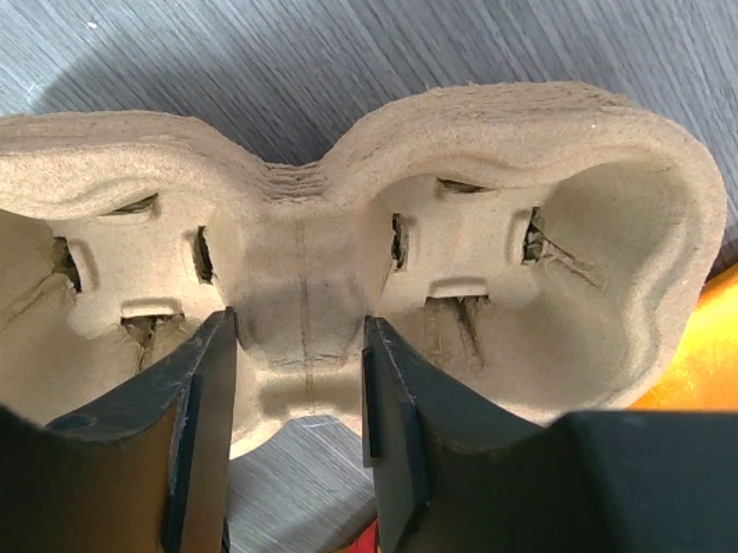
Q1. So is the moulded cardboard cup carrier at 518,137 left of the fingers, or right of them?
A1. Right.

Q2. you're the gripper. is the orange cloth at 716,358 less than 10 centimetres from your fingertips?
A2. No.

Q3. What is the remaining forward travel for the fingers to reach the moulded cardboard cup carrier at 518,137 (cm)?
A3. 1.9 centimetres.

